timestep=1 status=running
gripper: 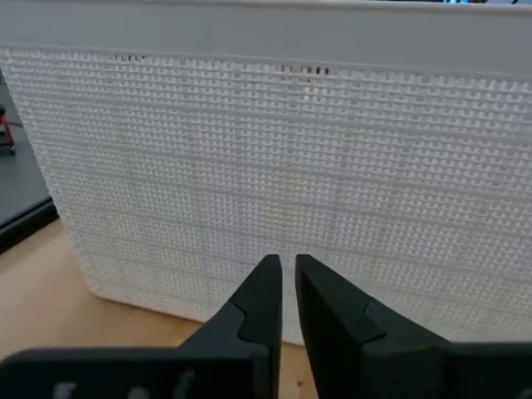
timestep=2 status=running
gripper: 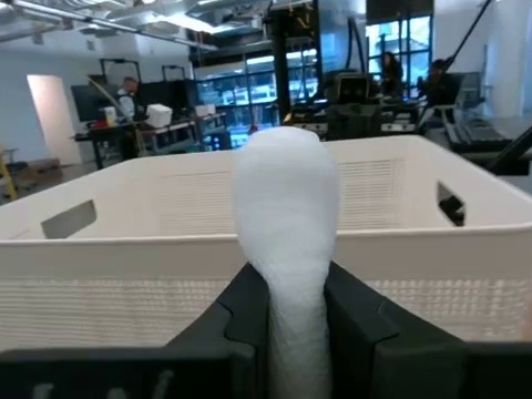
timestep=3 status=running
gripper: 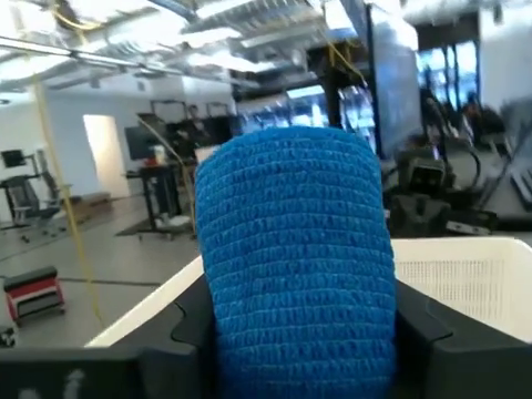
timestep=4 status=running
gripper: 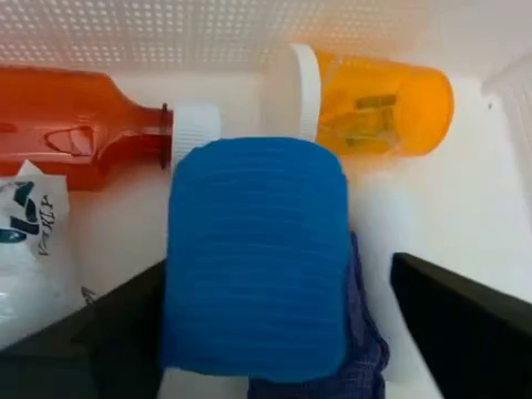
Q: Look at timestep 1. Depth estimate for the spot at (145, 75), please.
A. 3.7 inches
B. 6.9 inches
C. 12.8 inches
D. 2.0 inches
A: B. 6.9 inches
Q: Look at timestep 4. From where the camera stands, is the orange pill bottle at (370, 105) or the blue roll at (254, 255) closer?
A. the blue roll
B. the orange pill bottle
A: A. the blue roll
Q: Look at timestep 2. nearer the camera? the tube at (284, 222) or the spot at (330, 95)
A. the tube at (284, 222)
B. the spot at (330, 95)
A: A. the tube at (284, 222)
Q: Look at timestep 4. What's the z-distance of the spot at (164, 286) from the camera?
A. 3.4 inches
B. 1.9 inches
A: A. 3.4 inches
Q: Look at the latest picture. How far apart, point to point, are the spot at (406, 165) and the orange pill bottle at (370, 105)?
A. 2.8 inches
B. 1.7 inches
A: B. 1.7 inches
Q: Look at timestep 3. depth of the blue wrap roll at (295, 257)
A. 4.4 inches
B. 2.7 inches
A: B. 2.7 inches
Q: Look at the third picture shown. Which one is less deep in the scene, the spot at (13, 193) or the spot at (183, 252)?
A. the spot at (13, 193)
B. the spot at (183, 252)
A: B. the spot at (183, 252)
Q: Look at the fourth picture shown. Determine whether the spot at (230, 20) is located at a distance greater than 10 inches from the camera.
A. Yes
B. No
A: B. No
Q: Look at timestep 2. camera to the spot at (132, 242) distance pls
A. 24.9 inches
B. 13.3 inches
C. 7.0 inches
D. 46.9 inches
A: C. 7.0 inches
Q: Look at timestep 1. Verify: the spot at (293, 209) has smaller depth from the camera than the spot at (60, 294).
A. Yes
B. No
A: A. Yes
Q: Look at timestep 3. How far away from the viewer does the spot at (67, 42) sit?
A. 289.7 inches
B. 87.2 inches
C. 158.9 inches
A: C. 158.9 inches
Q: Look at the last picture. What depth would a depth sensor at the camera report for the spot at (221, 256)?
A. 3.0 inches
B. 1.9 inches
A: A. 3.0 inches
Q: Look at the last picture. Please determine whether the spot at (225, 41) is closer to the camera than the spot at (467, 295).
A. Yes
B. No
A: B. No
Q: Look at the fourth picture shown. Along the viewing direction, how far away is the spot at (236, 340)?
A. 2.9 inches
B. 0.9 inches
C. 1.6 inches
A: A. 2.9 inches
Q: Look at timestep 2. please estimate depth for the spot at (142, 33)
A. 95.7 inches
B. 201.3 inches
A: B. 201.3 inches
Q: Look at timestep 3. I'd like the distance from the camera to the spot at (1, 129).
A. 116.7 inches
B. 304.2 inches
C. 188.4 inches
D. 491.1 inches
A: C. 188.4 inches
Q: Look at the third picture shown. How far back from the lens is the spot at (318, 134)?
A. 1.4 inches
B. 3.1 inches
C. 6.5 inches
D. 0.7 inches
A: B. 3.1 inches
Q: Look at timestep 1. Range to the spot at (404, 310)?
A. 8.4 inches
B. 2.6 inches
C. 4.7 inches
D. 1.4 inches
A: A. 8.4 inches
